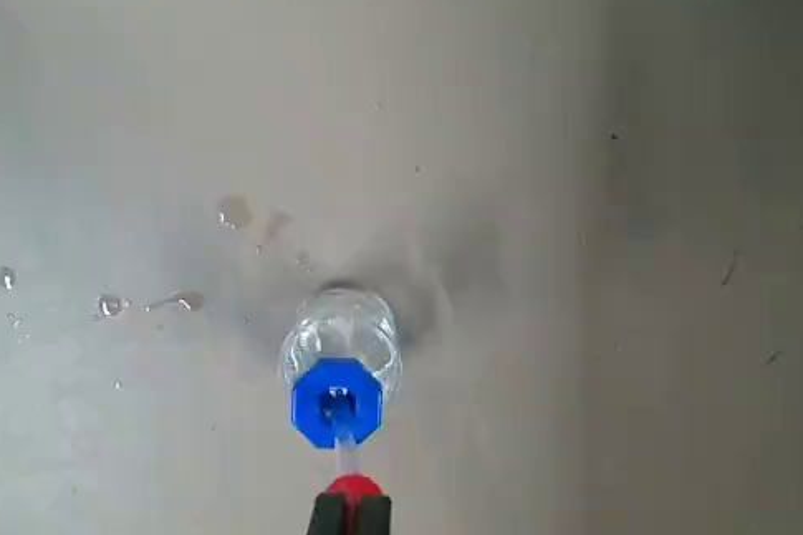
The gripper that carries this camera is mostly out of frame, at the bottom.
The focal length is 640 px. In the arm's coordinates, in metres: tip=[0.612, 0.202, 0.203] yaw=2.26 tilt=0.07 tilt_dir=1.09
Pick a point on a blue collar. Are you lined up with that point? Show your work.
Blue collar: at (340, 401)
Where the gripper would land: (363, 401)
Gap right in the image ~ -0.008 m
Gap up in the image ~ -0.001 m
Image right, in the arm's axes = (cos(yaw), sin(yaw)) = (cos(2.26), sin(2.26)) = (-0.636, 0.772)
Image up, in the arm's axes = (-sin(yaw), cos(yaw)) = (-0.772, -0.636)
Move = gap right * image right + gap up * image up = -0.008 * (-0.636, 0.772) + (-0.001) * (-0.772, -0.636) = (0.006, -0.006) m
New position = tip + move = (0.612, 0.202) + (0.006, -0.006) = (0.618, 0.196) m
Length of the move = sqrt(0.006**2 + (-0.006)**2) = 0.008 m
Lined up (within 0.02 m)? 0.008 < 0.02, so yes
